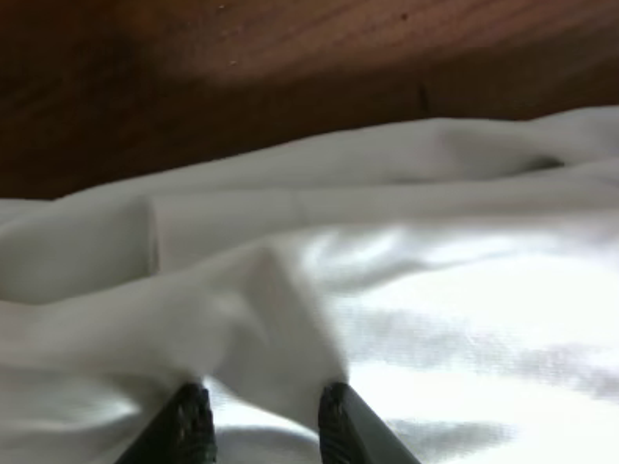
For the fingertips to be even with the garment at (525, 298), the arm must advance 20 mm.
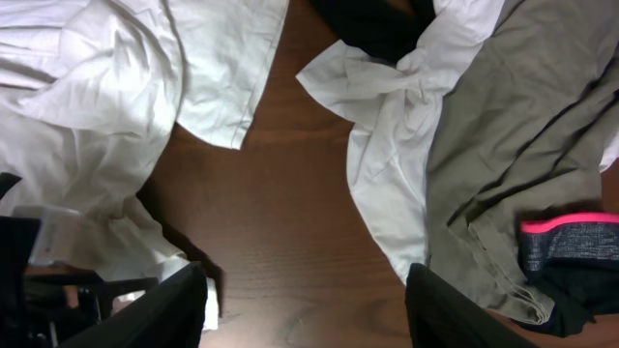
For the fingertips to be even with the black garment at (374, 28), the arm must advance 328 mm.
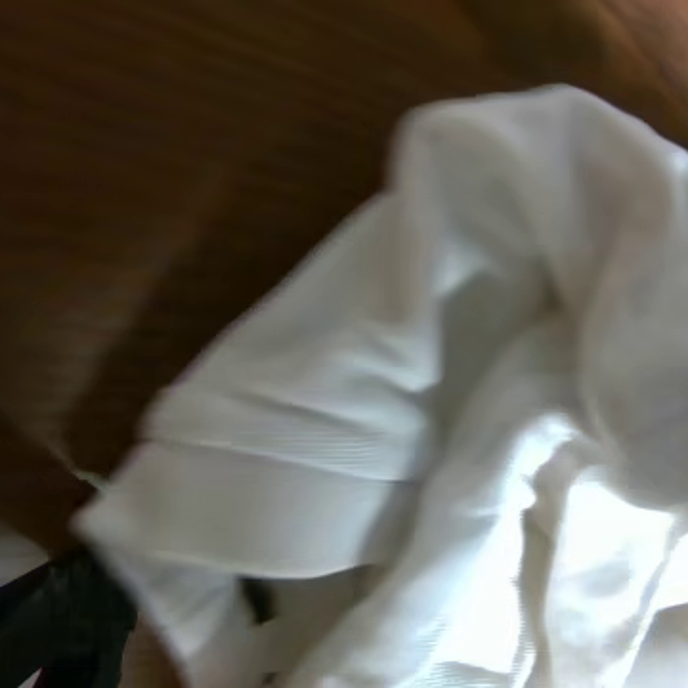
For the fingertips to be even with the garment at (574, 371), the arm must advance 11 mm.
